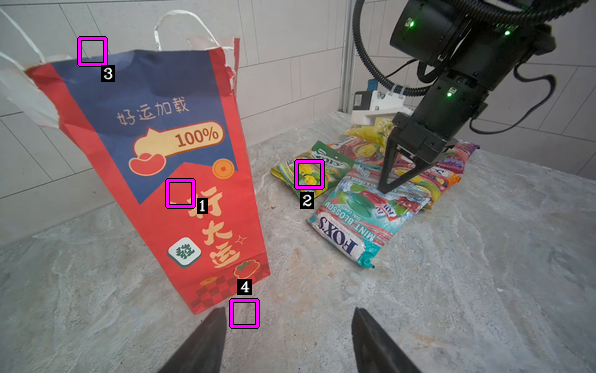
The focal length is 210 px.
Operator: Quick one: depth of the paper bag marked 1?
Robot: 18.5 cm.
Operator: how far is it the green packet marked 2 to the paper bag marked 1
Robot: 31.1 cm.
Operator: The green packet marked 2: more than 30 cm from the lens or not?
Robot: Yes.
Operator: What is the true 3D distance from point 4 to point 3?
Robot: 54.2 cm.
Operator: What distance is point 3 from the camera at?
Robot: 40.8 cm.
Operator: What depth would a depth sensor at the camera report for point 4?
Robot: 26.5 cm.
